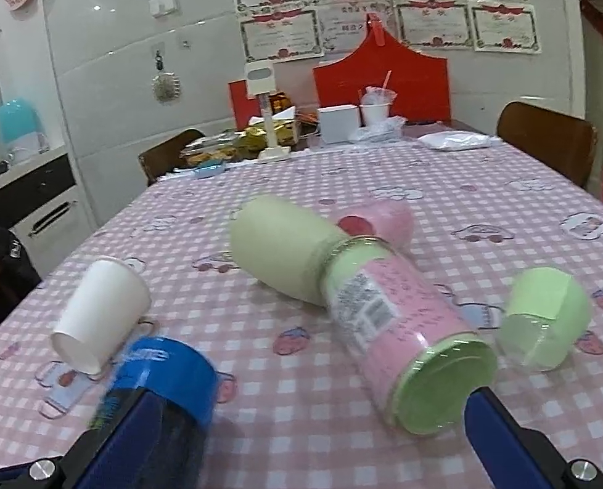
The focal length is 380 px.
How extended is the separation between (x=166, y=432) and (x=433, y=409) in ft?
0.446

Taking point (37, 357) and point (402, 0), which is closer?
point (37, 357)

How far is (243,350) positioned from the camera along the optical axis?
0.930 ft

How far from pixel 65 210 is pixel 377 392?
5.222ft

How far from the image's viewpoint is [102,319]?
0.908 feet

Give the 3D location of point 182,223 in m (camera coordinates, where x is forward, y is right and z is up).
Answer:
(0.573, -0.183, 0.034)

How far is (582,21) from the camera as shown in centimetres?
149.8

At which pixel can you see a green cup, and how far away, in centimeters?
(545,318), 18.5 centimeters

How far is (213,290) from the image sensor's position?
374 millimetres

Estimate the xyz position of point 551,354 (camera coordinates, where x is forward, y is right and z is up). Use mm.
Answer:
(191, 155, -64)

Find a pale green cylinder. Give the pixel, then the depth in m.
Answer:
[283,253], 0.301 m

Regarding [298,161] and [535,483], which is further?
[298,161]

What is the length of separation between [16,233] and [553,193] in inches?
59.70

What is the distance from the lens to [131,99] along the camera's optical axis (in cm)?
132.5

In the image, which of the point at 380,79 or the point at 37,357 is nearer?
the point at 37,357

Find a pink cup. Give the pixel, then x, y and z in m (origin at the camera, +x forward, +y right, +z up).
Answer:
(378, 219), at (0.338, 0.069, 0.023)

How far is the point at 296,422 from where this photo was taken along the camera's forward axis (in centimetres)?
21.3

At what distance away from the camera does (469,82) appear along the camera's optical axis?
3.956ft

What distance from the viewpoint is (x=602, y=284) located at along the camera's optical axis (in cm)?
27.4

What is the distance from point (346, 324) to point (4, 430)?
0.297m
